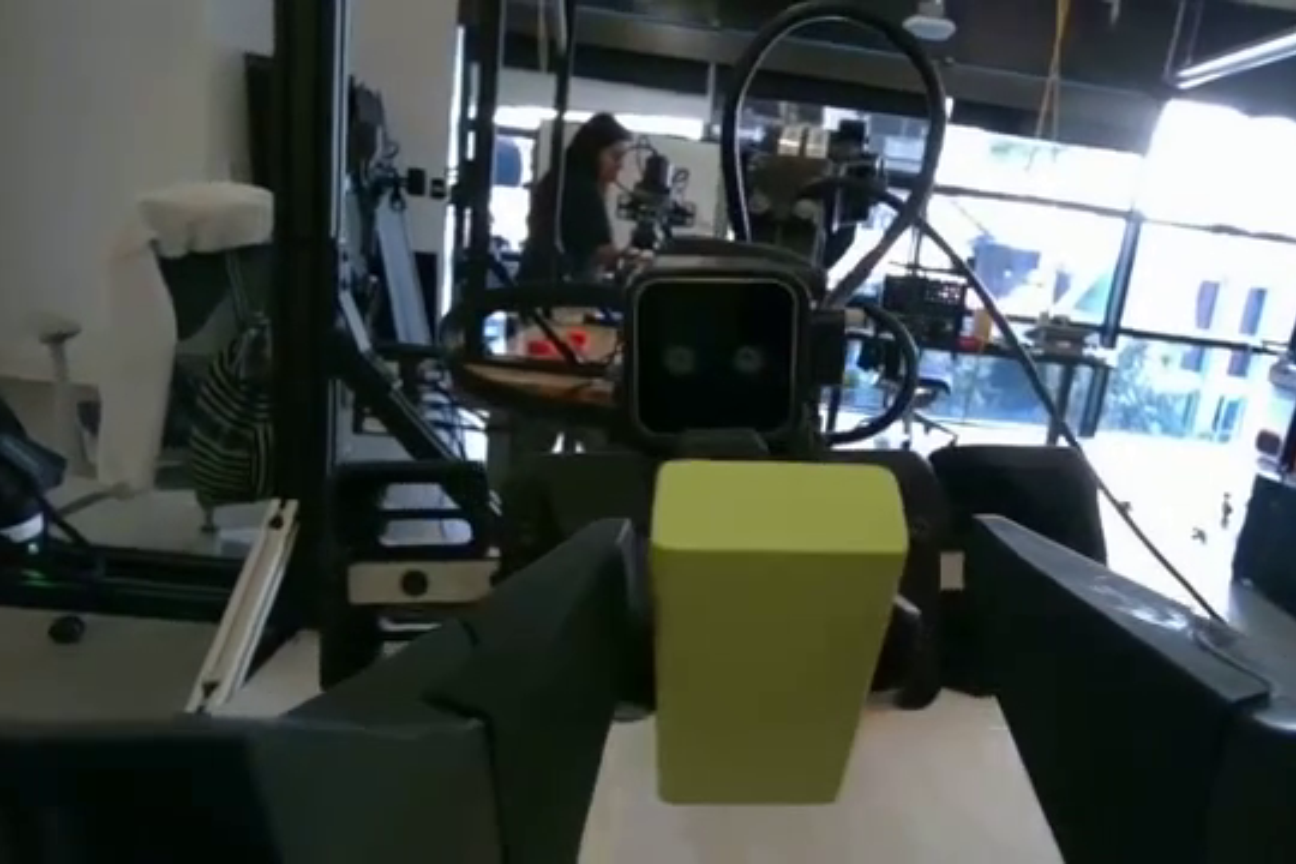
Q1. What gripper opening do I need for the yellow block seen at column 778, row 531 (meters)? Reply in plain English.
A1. The yellow block seen at column 778, row 531 has a width of 0.03 meters.

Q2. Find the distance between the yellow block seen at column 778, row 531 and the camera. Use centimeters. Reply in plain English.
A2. From the lens, the yellow block seen at column 778, row 531 is about 9 centimeters away.

